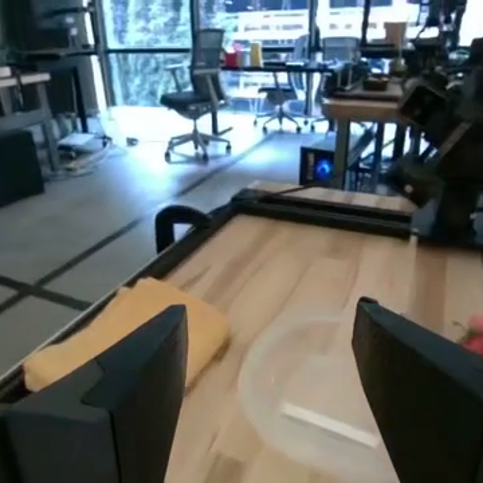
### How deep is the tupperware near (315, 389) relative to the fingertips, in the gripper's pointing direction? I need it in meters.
0.243

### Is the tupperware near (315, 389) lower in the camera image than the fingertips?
yes

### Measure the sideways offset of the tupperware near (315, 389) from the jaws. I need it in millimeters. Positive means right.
73

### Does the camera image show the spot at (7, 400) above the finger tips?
no

